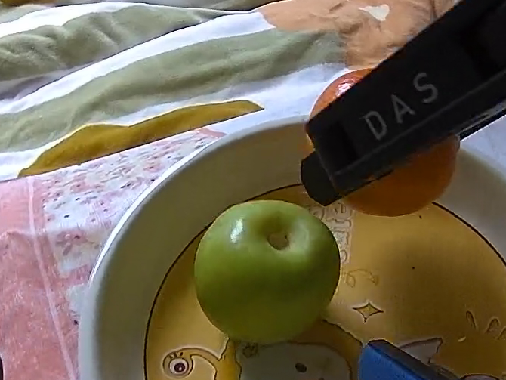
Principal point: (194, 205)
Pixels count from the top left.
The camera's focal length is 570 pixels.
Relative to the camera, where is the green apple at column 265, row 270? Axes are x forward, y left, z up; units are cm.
(18.6, -2.9, -1.7)

